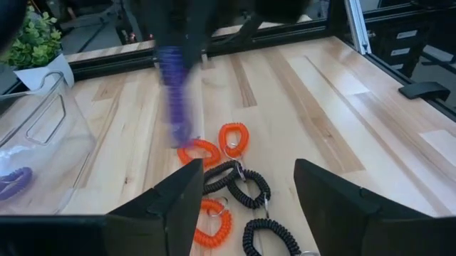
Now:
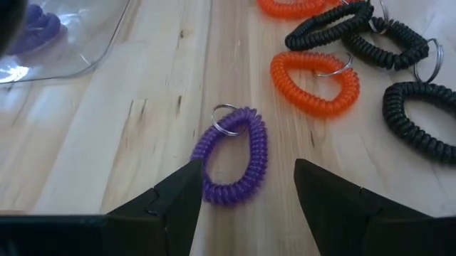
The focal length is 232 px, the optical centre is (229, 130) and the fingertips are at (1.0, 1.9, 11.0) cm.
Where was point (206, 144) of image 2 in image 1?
out of view
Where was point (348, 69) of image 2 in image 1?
[225, 211]
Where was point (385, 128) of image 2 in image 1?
[244, 253]
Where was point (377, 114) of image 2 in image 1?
[241, 243]
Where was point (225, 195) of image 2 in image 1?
out of view
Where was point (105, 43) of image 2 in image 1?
[69, 190]
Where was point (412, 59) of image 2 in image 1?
[262, 201]
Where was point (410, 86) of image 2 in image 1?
[257, 223]
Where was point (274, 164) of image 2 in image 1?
out of view
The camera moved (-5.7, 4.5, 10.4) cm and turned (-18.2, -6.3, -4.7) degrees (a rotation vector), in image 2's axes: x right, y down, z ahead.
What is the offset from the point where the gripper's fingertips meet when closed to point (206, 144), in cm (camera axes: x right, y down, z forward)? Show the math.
Same point in image 1: out of view, so can't triangulate
Depth by eye ≈ 13.4 cm
Right of the camera = (x - centre x) · depth / focal length = (206 - 229) · 13.4 / 232 = -1.3 cm
Down from the camera = (y - centre y) · depth / focal length = (144 - 130) · 13.4 / 232 = 0.8 cm
Offset = (right, down, depth) - fingertips = (-1.3, 0.8, 13.4) - (1.0, 1.9, 11.0) = (-2.3, -1.1, 2.4) cm
Between the fingers? no
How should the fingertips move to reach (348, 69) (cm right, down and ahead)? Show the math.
Same point in image 1: (225, 211)
Lens distortion: small
Without the rotation = (225, 211) rotated by (18.2, 6.3, 4.7) degrees = (247, 135)
Disparity in x = 247 - 348 = -101 px
Pixels from centre = 247 - 229 = 18 px
Depth = (focal length · move right - pixels from centre · move ahead) / disparity = (232 · (-5.7) - 18 · 10.4) / (-101) = (-1322.4 - 187.2) / (-101) = -1509.6 / (-101) = 14.9 cm
Right of the camera = (x - centre x) · depth / focal length = (348 - 229) · 14.9 / 232 = 7.6 cm
Down from the camera = (y - centre y) · depth / focal length = (69 - 130) · 14.9 / 232 = -3.9 cm
Offset = (right, down, depth) - fingertips = (7.6, -3.9, 14.9) - (1.0, 1.9, 11.0) = (6.6, -5.8, 3.9) cm
Between the fingers? no
